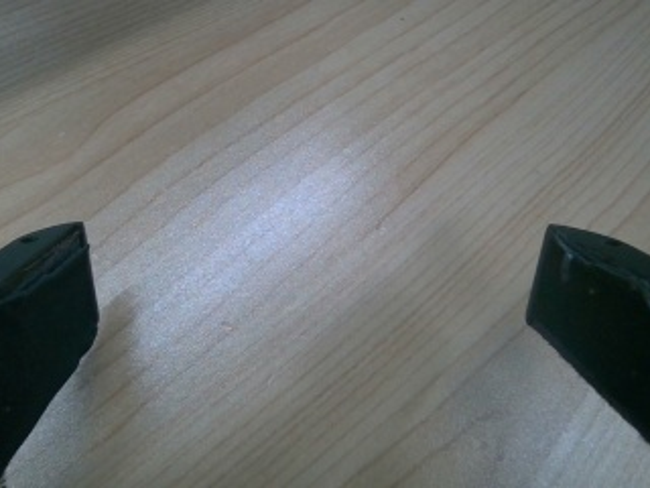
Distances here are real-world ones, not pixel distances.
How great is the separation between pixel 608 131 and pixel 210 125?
0.135 meters

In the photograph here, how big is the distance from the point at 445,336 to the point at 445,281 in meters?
0.015

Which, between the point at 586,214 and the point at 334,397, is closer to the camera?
the point at 334,397

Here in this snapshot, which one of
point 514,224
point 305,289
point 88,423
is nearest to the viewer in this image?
point 88,423

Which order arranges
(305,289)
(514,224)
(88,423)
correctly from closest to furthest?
1. (88,423)
2. (305,289)
3. (514,224)

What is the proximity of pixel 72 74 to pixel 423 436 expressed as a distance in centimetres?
14.2

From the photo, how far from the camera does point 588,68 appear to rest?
0.171 m

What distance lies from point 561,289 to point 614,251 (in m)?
0.011

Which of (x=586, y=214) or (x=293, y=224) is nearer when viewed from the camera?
(x=293, y=224)

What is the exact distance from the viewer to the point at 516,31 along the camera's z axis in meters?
0.172

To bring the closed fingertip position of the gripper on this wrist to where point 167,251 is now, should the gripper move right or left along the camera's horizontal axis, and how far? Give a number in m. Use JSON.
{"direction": "left", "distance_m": 0.041}

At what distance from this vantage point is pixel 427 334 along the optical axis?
0.118 meters

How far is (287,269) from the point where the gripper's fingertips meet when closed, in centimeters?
1.2

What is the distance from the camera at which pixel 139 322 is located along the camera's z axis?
0.105 metres

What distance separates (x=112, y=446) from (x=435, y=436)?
75 millimetres

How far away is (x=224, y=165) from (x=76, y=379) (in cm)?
6.8

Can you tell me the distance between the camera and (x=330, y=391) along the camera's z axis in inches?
4.24

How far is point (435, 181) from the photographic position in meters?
0.138

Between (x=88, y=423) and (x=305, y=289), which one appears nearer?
(x=88, y=423)

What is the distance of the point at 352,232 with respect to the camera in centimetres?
12.6

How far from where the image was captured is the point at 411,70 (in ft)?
0.506

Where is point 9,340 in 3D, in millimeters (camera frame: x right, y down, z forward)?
(-47, 14, 61)

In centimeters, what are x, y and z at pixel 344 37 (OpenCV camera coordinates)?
(0.6, -7.2, 15.4)

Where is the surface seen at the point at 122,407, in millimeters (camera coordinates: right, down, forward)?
(-46, 38, 97)

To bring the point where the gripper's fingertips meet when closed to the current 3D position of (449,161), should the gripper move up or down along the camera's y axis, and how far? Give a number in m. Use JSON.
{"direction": "up", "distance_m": 0.028}

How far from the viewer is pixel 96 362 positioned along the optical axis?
9.9 cm

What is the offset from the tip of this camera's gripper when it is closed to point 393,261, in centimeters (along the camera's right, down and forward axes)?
(1.9, 0.3, 1.3)
